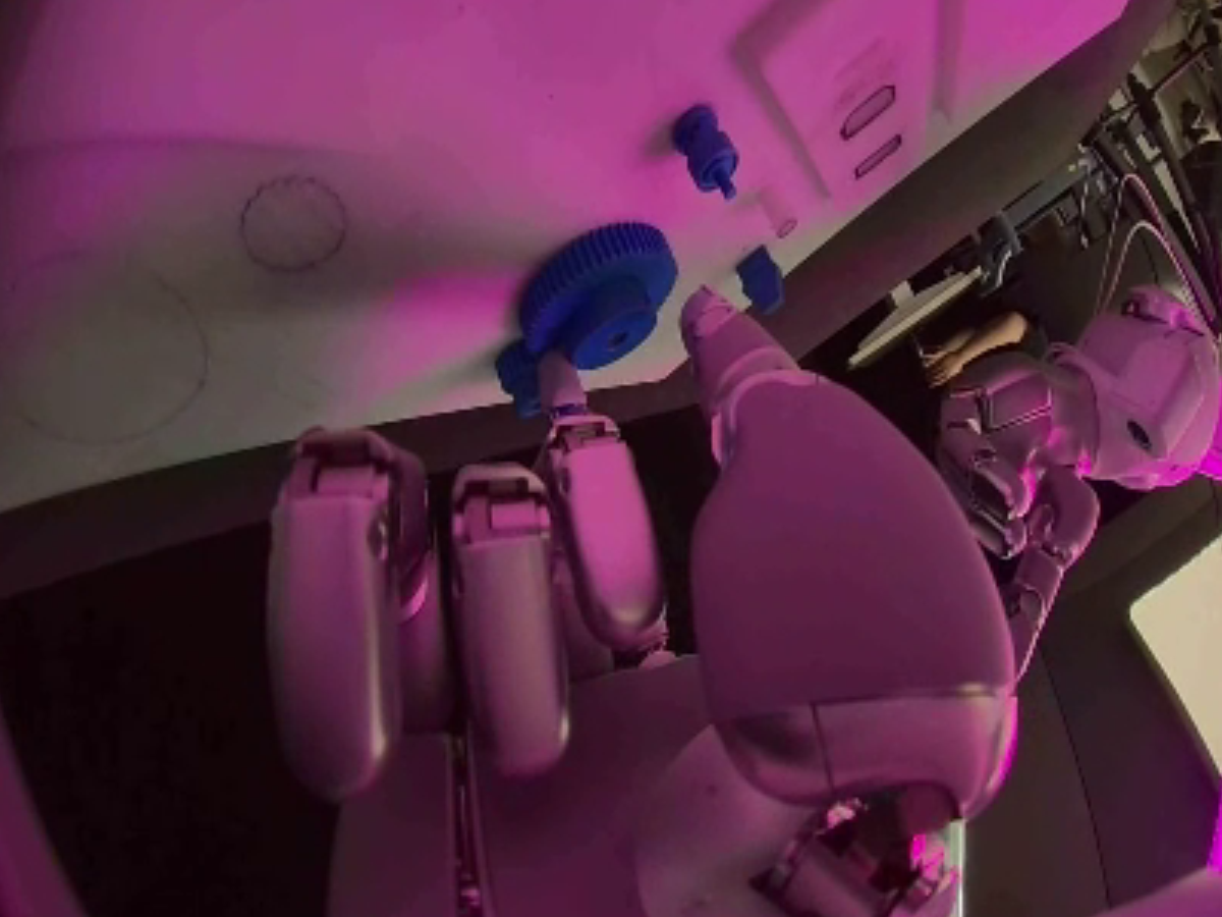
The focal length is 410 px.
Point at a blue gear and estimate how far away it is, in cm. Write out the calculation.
Location: (597, 294)
Opposite edges: (530, 353), (668, 242)
Size in pixels = sqrt((668 - 530)**2 + (353 - 242)**2) = 177 px
Physical size ~ 5.6 cm
Distance from the camera = focal length * physical size / size in pixels = 410 * 5.6 / 177 = 13.0 cm
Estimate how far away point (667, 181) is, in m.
0.120
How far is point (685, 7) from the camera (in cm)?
6.9
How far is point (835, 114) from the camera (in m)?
0.114
